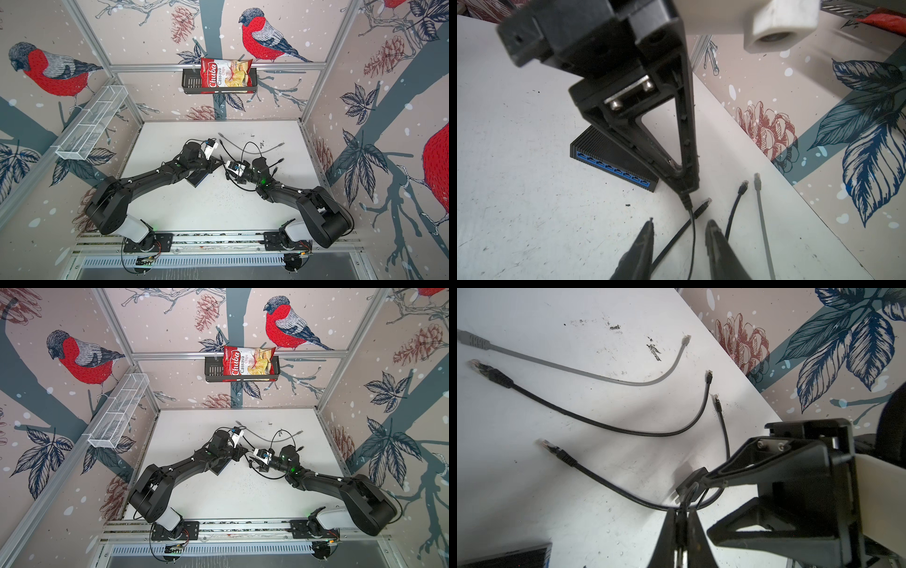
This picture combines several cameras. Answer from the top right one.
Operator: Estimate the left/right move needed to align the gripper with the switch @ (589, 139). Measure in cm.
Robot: Left: 14.1 cm.
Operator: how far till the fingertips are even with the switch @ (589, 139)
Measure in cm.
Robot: About 16.2 cm.
